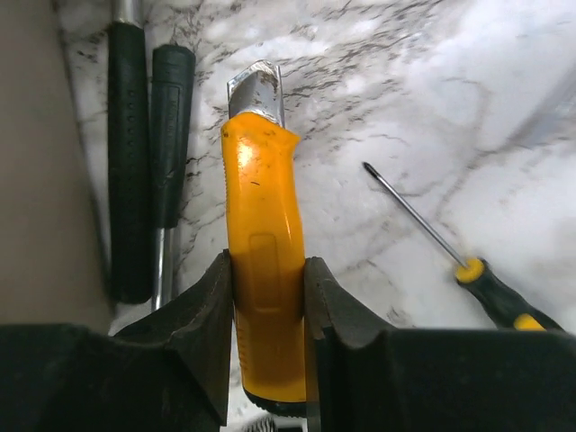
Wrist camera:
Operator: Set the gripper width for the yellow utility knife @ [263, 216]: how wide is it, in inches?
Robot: 1.0 in
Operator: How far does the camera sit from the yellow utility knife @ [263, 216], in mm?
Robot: 121 mm
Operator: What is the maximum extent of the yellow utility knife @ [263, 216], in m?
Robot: 0.135 m
